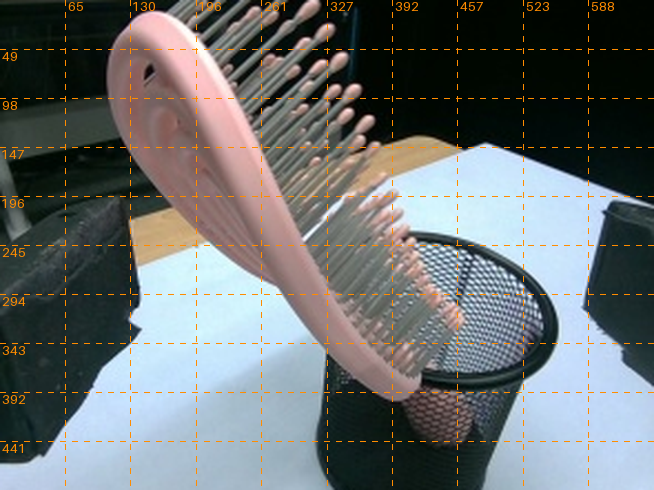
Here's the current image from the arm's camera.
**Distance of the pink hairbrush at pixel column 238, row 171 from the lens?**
70 millimetres

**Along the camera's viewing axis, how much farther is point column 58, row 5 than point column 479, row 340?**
632 millimetres

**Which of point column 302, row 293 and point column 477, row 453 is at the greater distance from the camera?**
point column 477, row 453

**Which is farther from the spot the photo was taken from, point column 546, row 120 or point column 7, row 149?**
point column 7, row 149

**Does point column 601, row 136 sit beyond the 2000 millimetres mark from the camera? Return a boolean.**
false

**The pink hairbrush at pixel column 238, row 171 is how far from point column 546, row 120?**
1225 millimetres

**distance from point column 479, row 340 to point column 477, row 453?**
50 millimetres

